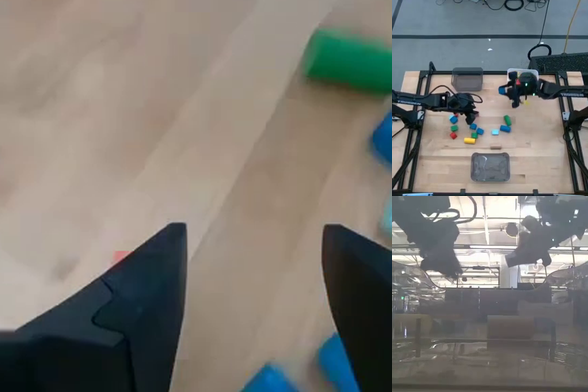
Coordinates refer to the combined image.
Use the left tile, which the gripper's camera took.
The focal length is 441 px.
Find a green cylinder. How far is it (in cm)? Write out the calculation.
Location: (357, 64)
Edges: (351, 86), (362, 38)
Apparent size = √((362 - 351)² + (86 - 38)²) = 49 px
Actual size ≈ 3.0 cm
Depth = focal length × actual size / apparent size = 441 × 3.0 / 49 = 27.0 cm
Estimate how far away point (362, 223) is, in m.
0.253
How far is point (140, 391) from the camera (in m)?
0.068
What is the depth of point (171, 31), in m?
0.275
